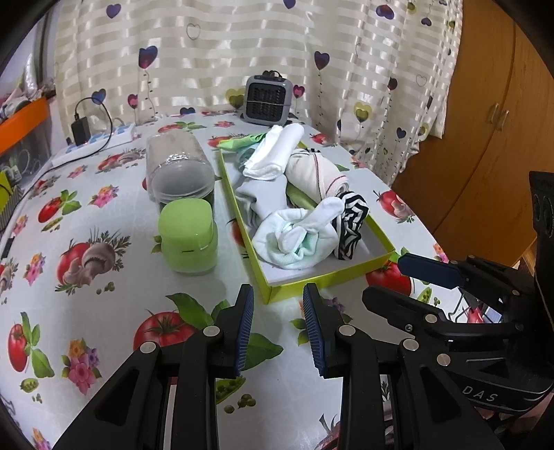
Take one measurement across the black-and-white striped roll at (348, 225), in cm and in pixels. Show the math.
Real size ≈ 7.6 cm
Edge pixels: (344, 260), (353, 191)
Size in the image = √((353 - 344)² + (260 - 191)²) = 70 px
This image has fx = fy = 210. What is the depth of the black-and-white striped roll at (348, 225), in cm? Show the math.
Depth = focal length · real size / size in the image = 210 · 7.6 / 70 = 22.8 cm
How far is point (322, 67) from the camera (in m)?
0.489
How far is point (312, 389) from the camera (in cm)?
14.0
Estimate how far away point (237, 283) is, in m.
0.199
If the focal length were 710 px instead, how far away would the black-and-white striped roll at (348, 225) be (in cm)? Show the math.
Depth = focal length · real size / size in the image = 710 · 7.6 / 70 = 77.1 cm
